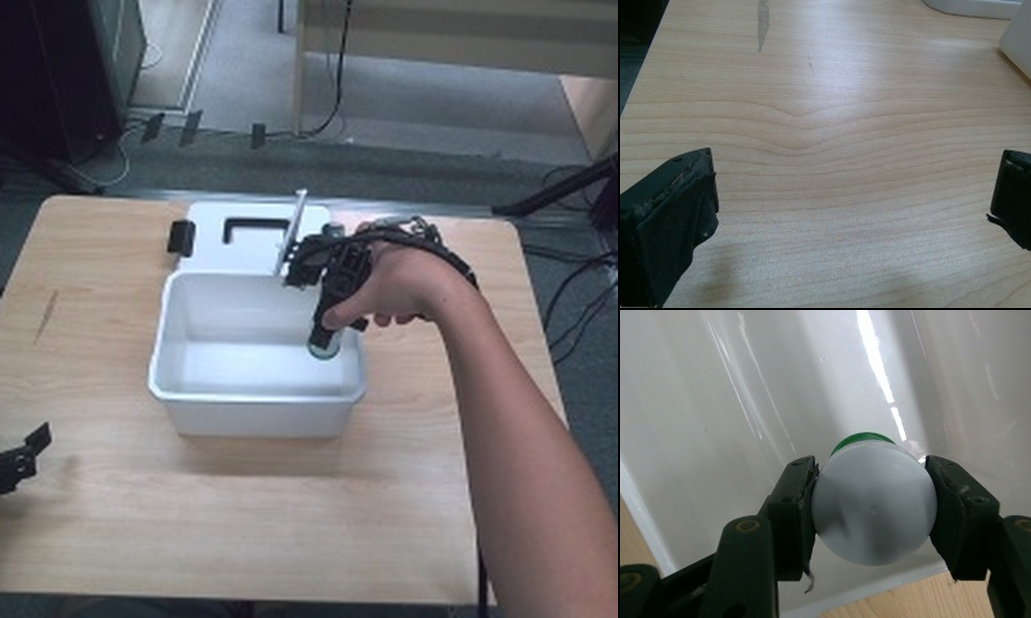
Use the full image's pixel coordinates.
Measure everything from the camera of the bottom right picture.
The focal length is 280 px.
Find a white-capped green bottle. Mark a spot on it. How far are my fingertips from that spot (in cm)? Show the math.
Where the fingertips would meet: at (870, 479), depth ≈ 11.2 cm
White-capped green bottle: at (872, 503), depth ≈ 8.6 cm
Ahead = object depth − fingertip depth = 8.6 − 11.2 = -2.6 cm
Right of the fingertips ≈ -0.1 cm
Down from the fingertips ≈ 0.6 cm
Distance = √(ahead² + right² + down²) = √((-2.6)² + (-0.1)² + 0.6²) = 2.7 cm
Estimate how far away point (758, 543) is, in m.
0.064
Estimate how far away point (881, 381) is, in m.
0.220
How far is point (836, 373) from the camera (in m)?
0.219
